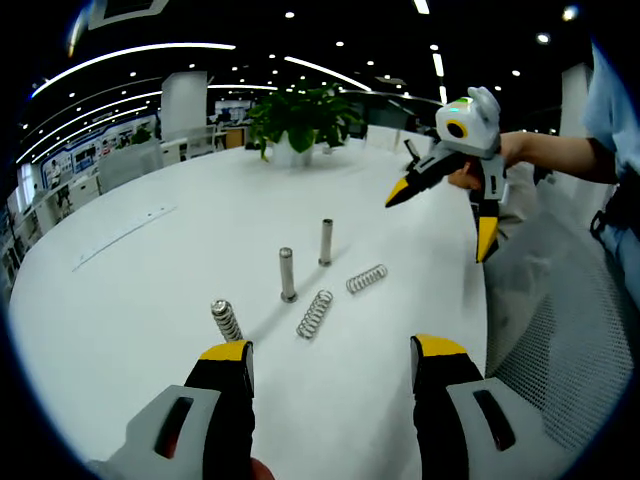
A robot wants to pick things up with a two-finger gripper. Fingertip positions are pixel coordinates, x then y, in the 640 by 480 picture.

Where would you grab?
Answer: [[267, 279], [306, 274]]

